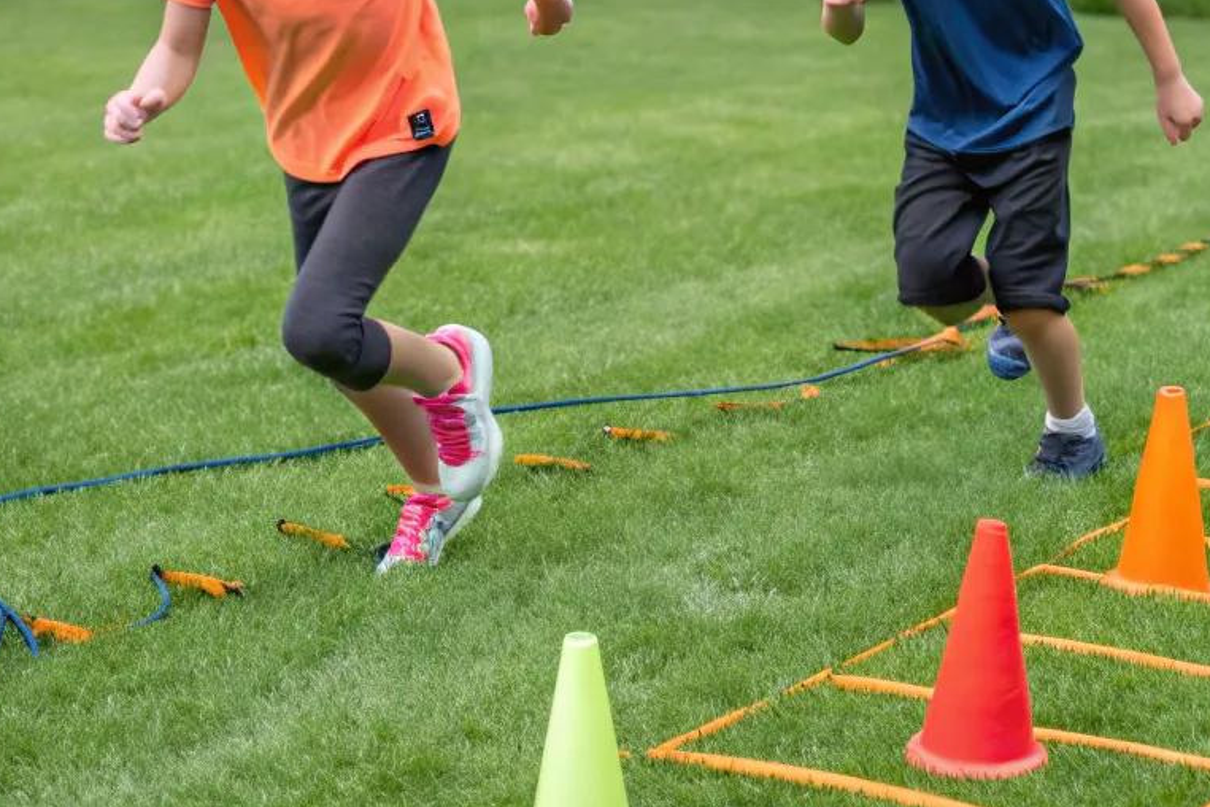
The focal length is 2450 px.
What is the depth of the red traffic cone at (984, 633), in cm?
377.0
